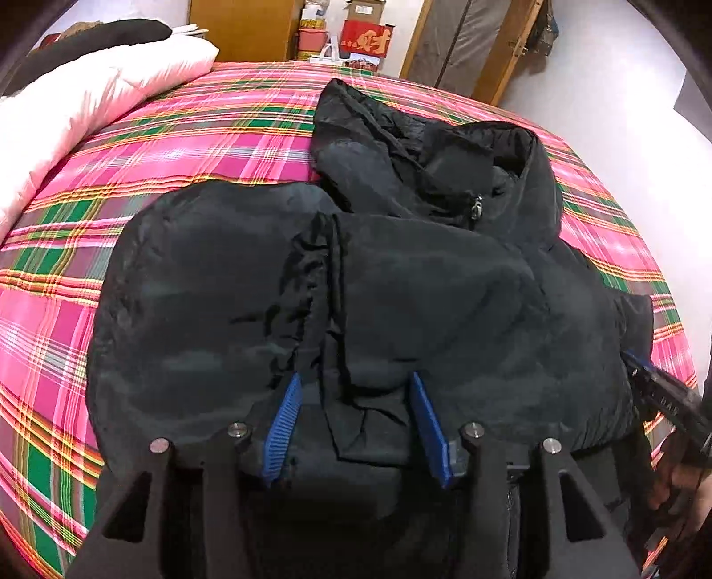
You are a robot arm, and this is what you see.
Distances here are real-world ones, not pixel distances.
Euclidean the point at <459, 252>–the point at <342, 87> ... 264 mm.
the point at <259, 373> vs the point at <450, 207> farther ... The point at <450, 207>.
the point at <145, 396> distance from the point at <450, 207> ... 228 mm.
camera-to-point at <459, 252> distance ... 133 mm.
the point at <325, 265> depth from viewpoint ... 120 mm.
